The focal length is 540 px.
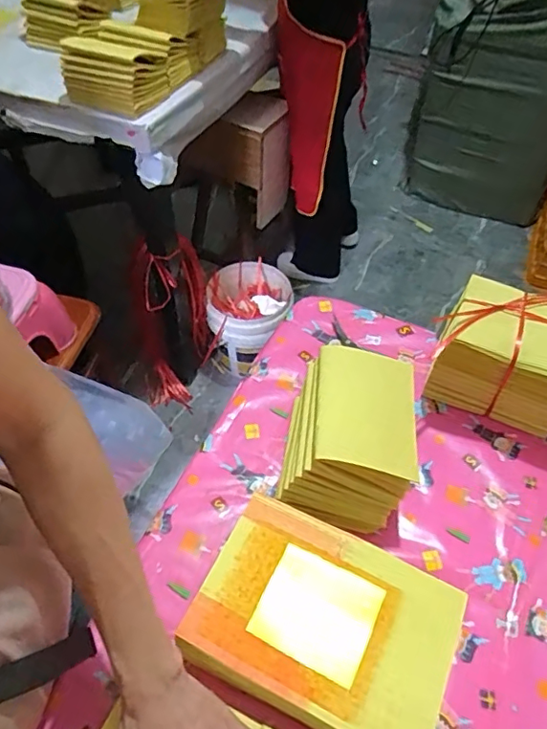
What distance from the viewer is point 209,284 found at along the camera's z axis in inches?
61.40

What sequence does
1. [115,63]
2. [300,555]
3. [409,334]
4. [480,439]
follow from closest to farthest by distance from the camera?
[300,555]
[480,439]
[409,334]
[115,63]

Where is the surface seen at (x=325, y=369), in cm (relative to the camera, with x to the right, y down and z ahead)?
(6.0, 0.6, 63.1)

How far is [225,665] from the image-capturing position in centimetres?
47.6

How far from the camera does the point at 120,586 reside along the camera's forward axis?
0.41 m

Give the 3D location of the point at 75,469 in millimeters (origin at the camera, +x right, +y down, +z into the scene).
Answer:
(-138, 73, 378)

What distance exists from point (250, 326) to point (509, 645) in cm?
106.2

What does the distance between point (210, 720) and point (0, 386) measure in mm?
316

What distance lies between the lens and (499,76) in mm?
1790

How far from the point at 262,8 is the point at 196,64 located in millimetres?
344

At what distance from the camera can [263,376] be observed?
29.60 inches

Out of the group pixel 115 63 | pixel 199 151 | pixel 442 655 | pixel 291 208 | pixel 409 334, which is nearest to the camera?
pixel 442 655

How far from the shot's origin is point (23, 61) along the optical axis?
1.22 metres

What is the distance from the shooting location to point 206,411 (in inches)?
62.88

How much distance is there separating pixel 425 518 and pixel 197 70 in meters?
1.03

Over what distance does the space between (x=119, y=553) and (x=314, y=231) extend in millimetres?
1630

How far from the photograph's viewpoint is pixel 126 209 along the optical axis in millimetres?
1852

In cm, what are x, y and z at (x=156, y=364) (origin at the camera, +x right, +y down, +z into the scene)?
(-36.1, 0.1, 167.4)

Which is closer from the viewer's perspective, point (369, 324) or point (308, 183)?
point (369, 324)

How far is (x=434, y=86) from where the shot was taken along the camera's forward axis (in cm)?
199.1

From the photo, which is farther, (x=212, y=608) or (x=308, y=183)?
(x=308, y=183)

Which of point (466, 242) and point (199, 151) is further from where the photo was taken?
point (466, 242)

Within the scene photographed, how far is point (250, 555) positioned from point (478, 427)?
0.35 m
